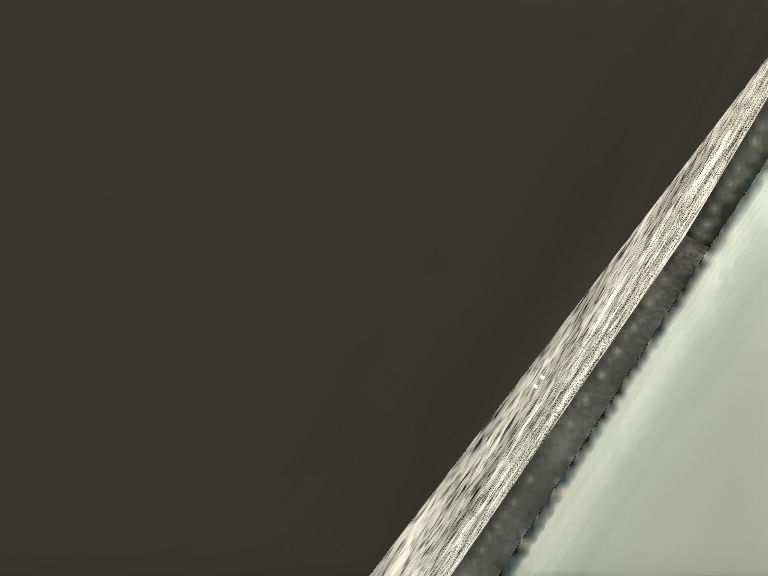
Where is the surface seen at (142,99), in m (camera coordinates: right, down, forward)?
(-0.041, -0.032, 0.113)

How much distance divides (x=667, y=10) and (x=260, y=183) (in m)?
0.336

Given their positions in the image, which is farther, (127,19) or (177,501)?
(177,501)

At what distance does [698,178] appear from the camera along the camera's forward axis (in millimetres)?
1431

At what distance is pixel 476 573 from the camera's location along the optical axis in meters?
1.761

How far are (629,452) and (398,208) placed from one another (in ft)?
0.347

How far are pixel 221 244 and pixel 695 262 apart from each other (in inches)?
105.75

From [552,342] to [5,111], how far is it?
0.768 meters

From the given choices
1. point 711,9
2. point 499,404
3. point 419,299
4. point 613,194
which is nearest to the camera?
point 419,299

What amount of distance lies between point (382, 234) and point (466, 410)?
0.360 m

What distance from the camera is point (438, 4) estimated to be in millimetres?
175

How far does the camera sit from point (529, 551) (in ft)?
1.509

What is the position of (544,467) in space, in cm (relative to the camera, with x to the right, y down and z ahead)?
(47.9, 53.6, 196.5)

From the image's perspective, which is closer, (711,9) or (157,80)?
(157,80)

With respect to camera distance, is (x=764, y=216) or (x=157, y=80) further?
(x=764, y=216)

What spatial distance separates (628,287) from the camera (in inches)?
57.01

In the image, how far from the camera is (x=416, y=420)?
16.51 inches

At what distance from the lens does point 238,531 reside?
10.33 inches

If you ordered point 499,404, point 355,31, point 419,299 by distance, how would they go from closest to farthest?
1. point 355,31
2. point 419,299
3. point 499,404

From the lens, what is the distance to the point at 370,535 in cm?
50.0

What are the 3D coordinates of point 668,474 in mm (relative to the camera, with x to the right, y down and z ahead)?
(37, 25, 87)

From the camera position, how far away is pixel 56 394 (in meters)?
0.134

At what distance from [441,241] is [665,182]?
0.733m
